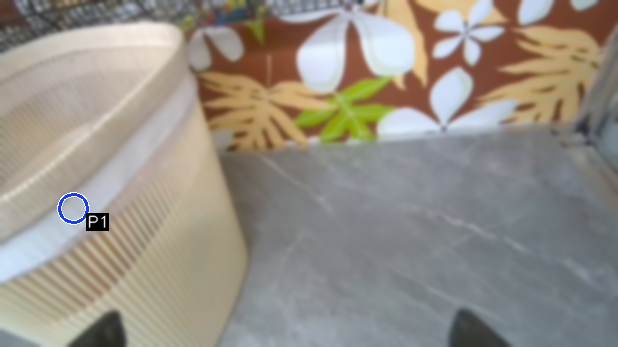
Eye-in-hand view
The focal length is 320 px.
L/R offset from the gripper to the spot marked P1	left 11.9 centimetres
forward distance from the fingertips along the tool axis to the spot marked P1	9.1 centimetres
